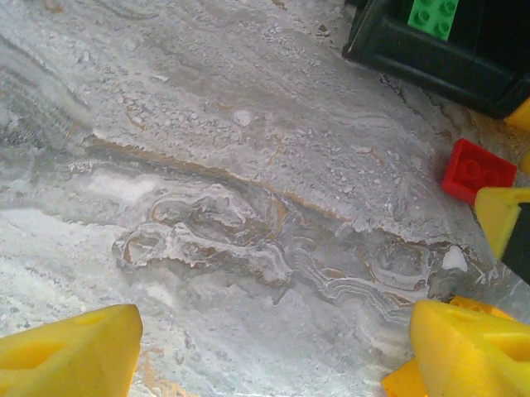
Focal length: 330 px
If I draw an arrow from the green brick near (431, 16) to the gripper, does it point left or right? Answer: left
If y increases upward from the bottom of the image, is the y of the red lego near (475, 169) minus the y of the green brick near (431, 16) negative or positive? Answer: negative
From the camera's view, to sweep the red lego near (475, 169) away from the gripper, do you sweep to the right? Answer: yes
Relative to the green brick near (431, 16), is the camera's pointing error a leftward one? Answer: yes
